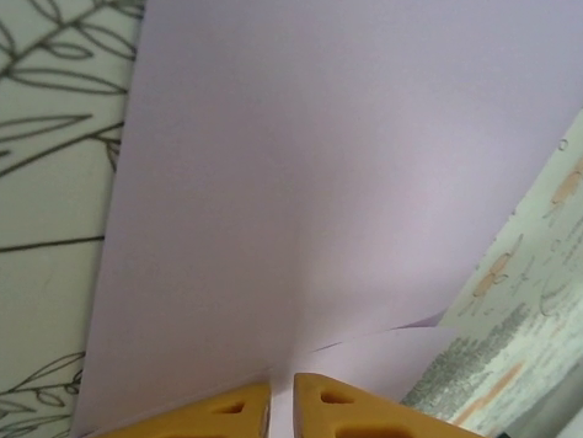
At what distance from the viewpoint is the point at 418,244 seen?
10.2 centimetres

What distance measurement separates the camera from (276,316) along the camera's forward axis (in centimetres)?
8.1

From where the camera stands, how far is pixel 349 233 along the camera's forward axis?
0.081 m

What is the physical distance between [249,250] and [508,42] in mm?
55

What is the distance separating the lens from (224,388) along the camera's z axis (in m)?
0.083

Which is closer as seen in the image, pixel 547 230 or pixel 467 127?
pixel 467 127

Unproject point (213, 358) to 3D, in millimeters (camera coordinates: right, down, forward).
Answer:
(-12, 22, 76)

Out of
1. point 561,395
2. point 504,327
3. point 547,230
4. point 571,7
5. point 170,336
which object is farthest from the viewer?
point 561,395

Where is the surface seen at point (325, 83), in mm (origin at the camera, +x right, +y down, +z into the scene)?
(4, -16, 58)

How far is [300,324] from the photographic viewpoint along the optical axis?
8.8cm

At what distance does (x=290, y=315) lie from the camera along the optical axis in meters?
0.084

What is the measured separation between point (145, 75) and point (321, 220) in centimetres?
3.8

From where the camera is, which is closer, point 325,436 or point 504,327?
point 325,436

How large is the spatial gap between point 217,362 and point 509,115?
0.072 metres

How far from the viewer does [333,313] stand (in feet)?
0.309

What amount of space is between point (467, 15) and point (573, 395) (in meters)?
0.789

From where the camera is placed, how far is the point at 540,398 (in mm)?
577

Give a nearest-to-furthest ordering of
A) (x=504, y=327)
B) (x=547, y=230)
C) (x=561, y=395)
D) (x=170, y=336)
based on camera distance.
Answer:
1. (x=170, y=336)
2. (x=547, y=230)
3. (x=504, y=327)
4. (x=561, y=395)

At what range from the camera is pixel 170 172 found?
5.0 centimetres

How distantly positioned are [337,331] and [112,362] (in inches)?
2.01

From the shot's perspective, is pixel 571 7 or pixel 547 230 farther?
pixel 547 230

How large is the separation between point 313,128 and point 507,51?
0.042 m

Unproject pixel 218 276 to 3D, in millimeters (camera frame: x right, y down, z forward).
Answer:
(-10, 8, 65)
